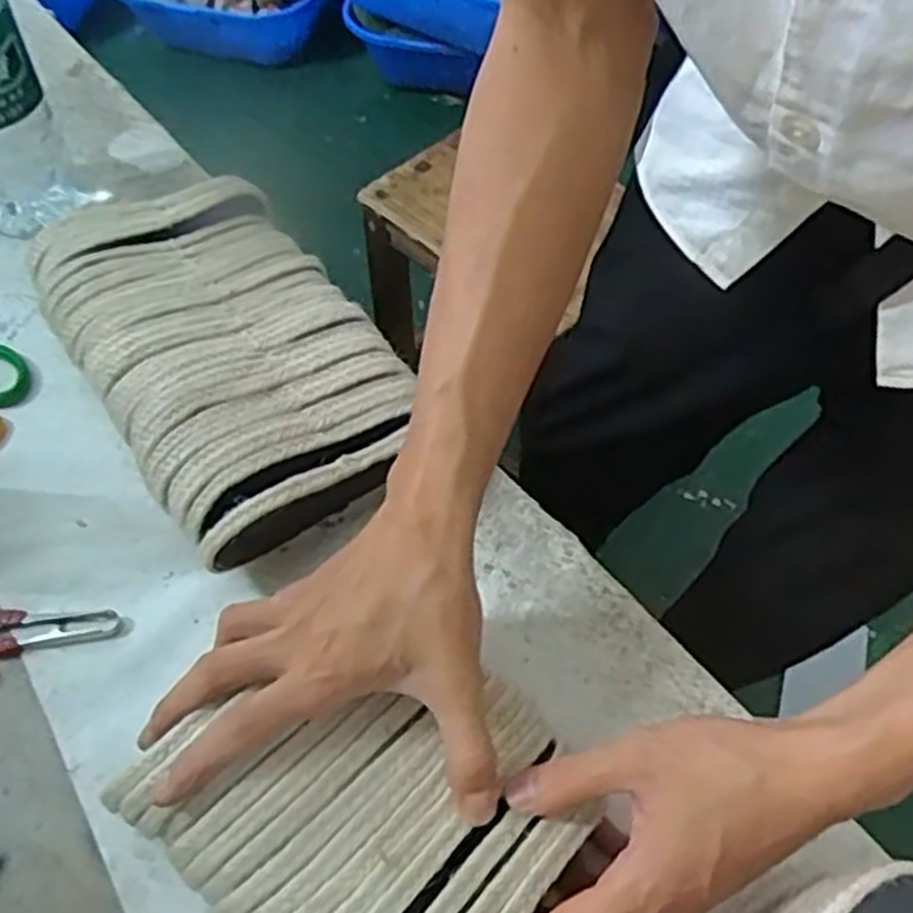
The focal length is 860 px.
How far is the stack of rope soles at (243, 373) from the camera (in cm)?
56.3
